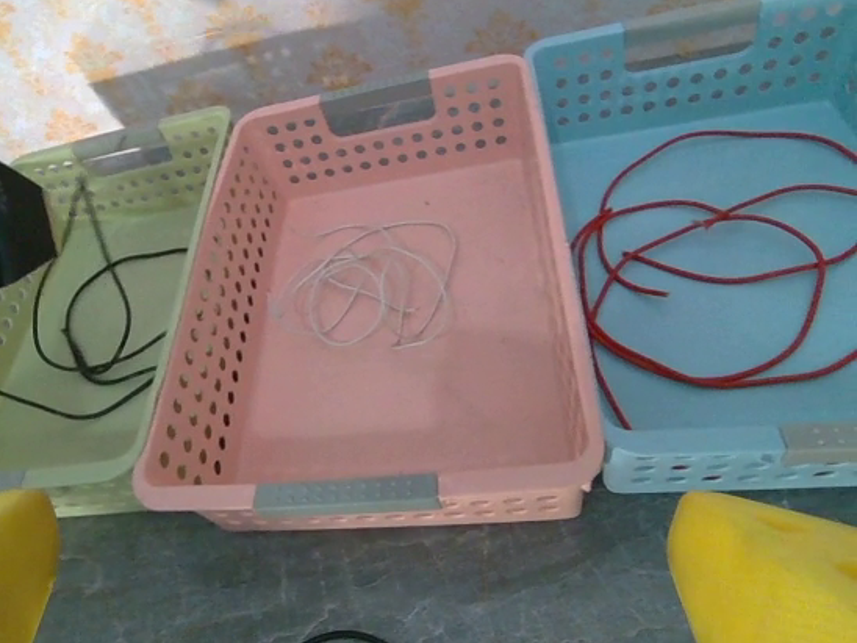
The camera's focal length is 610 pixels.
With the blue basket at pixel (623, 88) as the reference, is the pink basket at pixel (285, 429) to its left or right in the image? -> left
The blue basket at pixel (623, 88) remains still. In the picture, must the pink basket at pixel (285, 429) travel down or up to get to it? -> up
